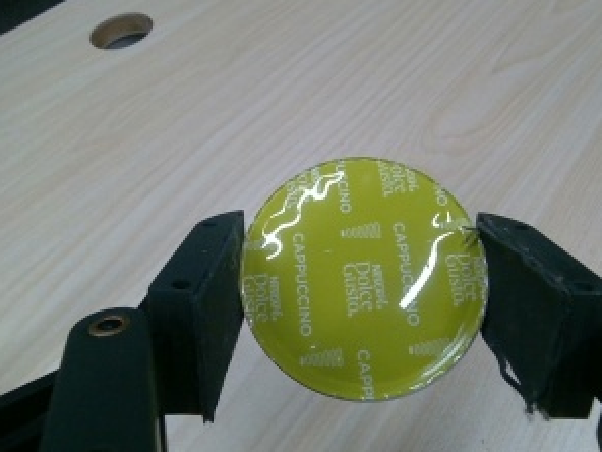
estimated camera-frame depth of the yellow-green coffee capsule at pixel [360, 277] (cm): 8.8
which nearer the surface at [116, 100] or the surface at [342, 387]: surface at [342, 387]
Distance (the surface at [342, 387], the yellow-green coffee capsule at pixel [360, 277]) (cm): 2.1
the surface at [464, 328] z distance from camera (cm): 8.4
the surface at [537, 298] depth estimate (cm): 7.3
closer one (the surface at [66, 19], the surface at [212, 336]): surface at [212, 336]
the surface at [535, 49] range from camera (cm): 28.5
